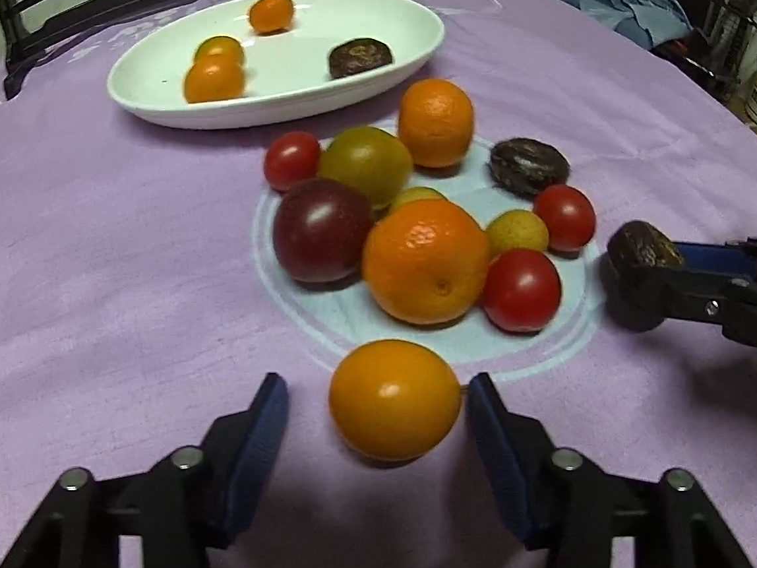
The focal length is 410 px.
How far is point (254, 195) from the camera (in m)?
0.188
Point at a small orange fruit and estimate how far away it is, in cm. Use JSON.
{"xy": [395, 398], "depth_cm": 10.0}
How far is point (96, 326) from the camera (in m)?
0.139
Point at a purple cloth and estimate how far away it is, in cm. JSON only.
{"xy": [66, 296], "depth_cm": 14.6}
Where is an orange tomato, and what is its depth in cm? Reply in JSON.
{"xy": [271, 13], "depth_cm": 29.5}
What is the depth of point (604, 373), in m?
0.135
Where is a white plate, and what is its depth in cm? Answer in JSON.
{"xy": [289, 82], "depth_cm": 25.0}
